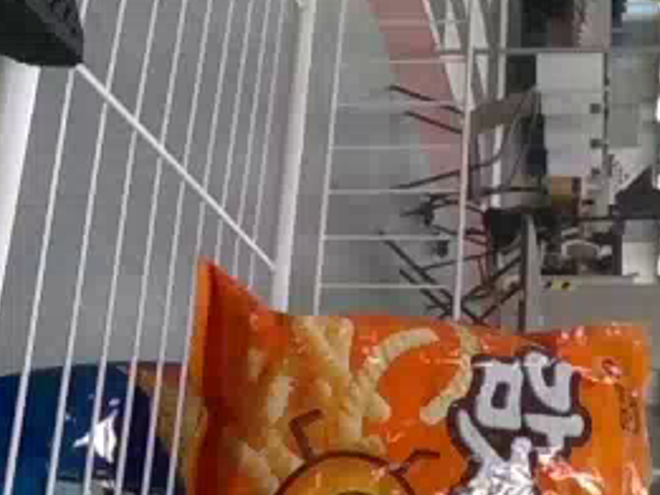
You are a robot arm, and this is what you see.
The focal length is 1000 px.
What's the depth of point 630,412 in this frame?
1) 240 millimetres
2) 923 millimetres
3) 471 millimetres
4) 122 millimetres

3)

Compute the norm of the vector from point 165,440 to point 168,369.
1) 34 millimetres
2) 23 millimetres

1)

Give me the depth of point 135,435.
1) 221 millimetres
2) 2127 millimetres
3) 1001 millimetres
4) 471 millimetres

4)

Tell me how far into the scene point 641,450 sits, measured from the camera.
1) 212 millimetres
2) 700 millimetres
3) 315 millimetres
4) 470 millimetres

4)

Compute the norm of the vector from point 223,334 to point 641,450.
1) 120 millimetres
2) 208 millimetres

2)

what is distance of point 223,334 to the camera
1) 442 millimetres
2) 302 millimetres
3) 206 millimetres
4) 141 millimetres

1)

